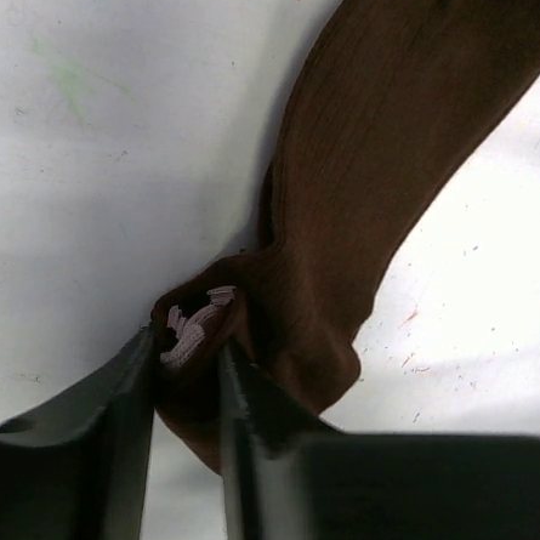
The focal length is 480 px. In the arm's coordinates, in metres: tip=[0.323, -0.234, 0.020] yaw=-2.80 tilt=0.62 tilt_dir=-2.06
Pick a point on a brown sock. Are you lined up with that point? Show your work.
Brown sock: pixel (411, 73)
Spot straight below the gripper: (188, 339)
Error right in the image ≈ 0.079 m
Error up in the image ≈ 0.075 m
Image right, in the arm's axes = (cos(yaw), sin(yaw)) = (cos(-2.80), sin(-2.80)) = (-0.942, -0.335)
Image up, in the arm's axes = (-sin(yaw), cos(yaw)) = (0.335, -0.942)
Move = error right × image right + error up × image up = 0.079 × (-0.942, -0.335) + 0.075 × (0.335, -0.942) = (-0.049, -0.097) m
New position = tip + move = (0.323, -0.234) + (-0.049, -0.097) = (0.274, -0.331) m
Distance to move = √((-0.049)² + (-0.097)²) = 0.109 m
Lined up (within 0.02 m)? 0.109 ≥ 0.02, so no
